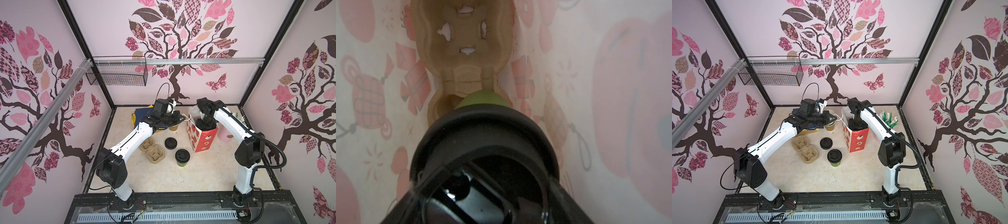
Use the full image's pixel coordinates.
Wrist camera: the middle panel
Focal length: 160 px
In the wrist view, the vertical jog that puts the tool tip in line with the cardboard carrier near column 463, row 26 is 6.7 cm up.
The remaining forward travel before the fingers are even with the cardboard carrier near column 463, row 26 is 10.6 cm.
The sideways correction needed to align the end effector with the cardboard carrier near column 463, row 26 is 1.9 cm to the left.
